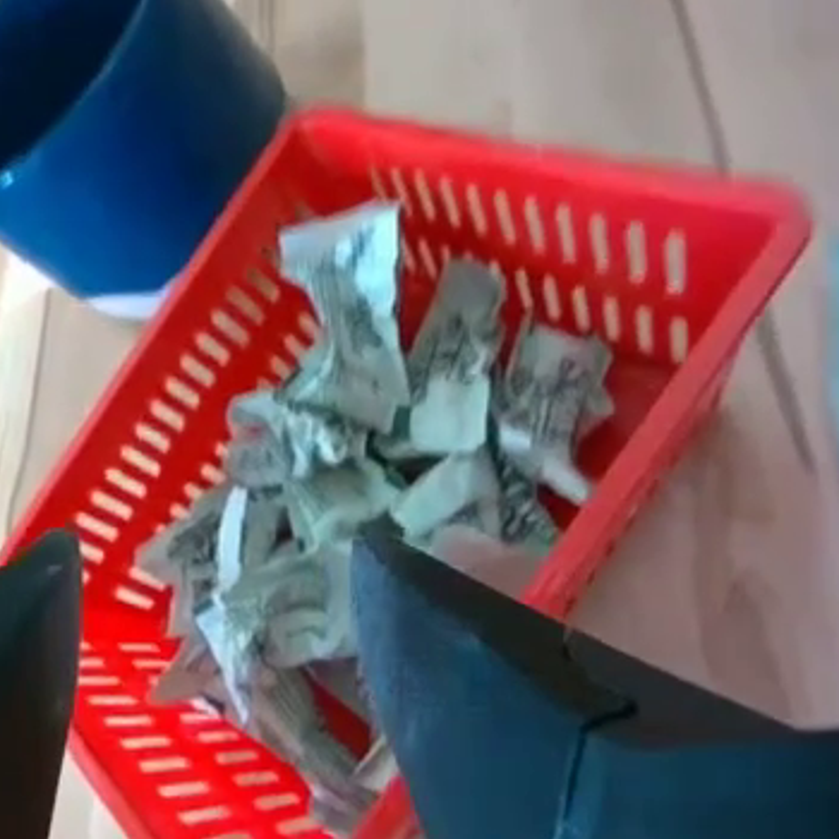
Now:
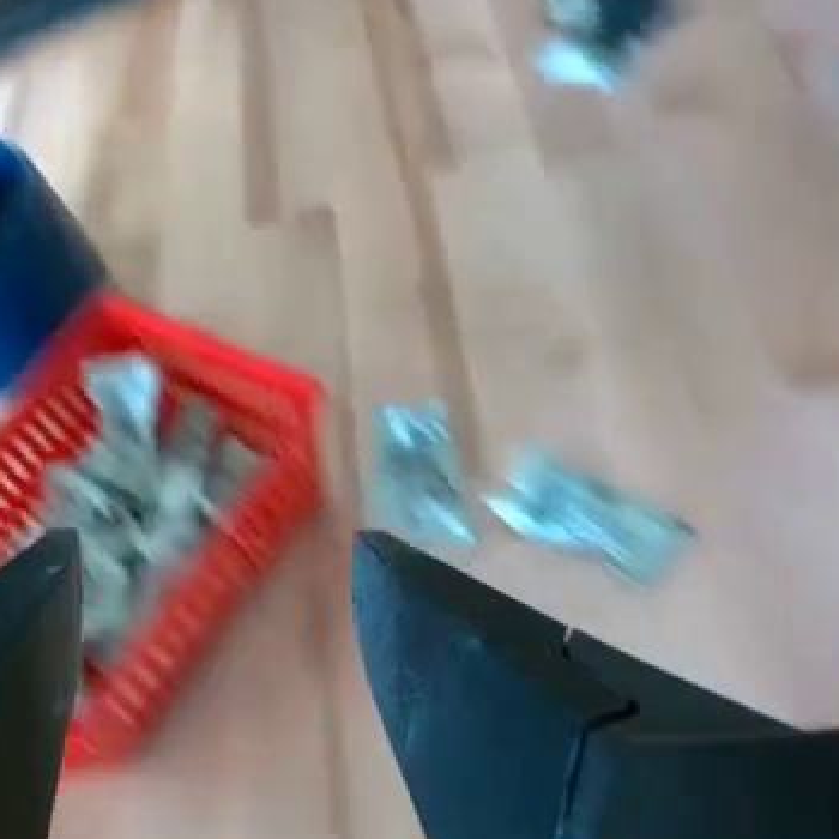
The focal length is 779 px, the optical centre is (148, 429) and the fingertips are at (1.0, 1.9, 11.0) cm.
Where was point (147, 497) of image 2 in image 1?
[392, 427]
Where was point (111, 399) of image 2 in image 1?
[328, 280]
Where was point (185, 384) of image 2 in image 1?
[446, 243]
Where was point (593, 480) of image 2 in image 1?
out of view
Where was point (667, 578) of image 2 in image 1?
out of view
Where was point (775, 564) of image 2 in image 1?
out of view
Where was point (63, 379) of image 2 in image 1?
[247, 254]
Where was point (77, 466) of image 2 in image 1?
[280, 384]
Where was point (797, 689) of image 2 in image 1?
out of view
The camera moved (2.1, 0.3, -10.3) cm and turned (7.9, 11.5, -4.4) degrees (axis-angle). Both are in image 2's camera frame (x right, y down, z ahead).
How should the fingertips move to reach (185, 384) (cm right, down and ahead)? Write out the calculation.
Match in image 1: (446, 243)
Lens distortion: small
With the camera's turn undone = (446, 243) rotated by (-7.9, -11.5, 4.4) degrees = (281, 376)
Parallax in x = 281 - 185 = 96 px
Pixels from centre = 281 - 148 = 133 px
Depth = (focal length * move right - pixels from centre * move ahead) / parallax = (779 * 2.1 - 133 * (-10.3)) / 96 = (1635.9 - (-1369.9)) / 96 = 3005.8 / 96 = 31.3 cm
Right of the camera = (x - centre x) * depth / focal length = (185 - 148) * 31.3 / 779 = 1.5 cm
Down from the camera = (y - centre y) * depth / focal length = (384 - 429) * 31.3 / 779 = -1.8 cm
Offset = (right, down, depth) - fingertips = (1.5, -1.8, 31.3) - (1.0, 1.9, 11.0) = (0.5, -3.7, 20.3) cm
Between the fingers? no
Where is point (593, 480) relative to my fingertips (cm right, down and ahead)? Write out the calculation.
Match in image 1: out of view, so can't triangulate
Depth by eye ~ 23.8 cm
Right of the camera = (x - centre x) * depth / focal length = (593 - 148) * 23.8 / 779 = 13.6 cm
Down from the camera = (y - centre y) * depth / focal length = (480 - 429) * 23.8 / 779 = 1.6 cm
Offset = (right, down, depth) - fingertips = (13.6, 1.6, 23.8) - (1.0, 1.9, 11.0) = (12.6, -0.3, 12.8) cm
Between the fingers? no
